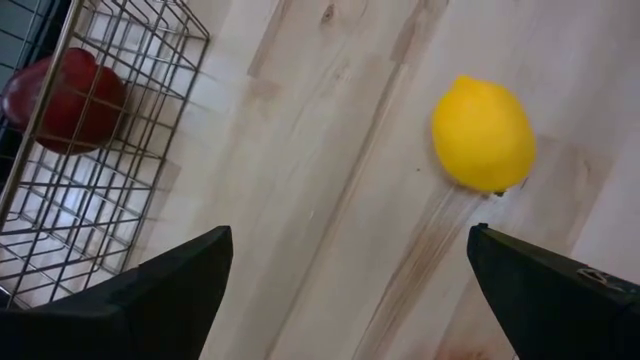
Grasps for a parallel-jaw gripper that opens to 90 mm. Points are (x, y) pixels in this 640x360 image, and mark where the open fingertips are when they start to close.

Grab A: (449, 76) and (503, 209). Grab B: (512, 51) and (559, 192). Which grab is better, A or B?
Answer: A

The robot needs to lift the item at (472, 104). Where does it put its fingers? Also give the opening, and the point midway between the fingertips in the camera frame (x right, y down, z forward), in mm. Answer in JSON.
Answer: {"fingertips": [[418, 108], [545, 181]], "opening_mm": 86, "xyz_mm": [95, -25, 198]}

